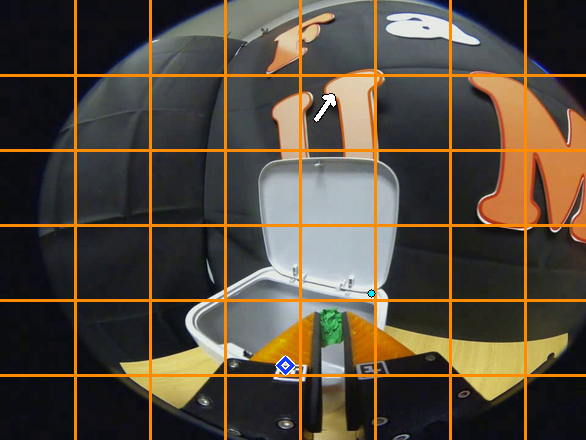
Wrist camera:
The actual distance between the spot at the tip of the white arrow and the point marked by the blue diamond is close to 449 mm.
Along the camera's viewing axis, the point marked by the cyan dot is 247 mm out.
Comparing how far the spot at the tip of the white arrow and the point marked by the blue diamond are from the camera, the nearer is the point marked by the blue diamond.
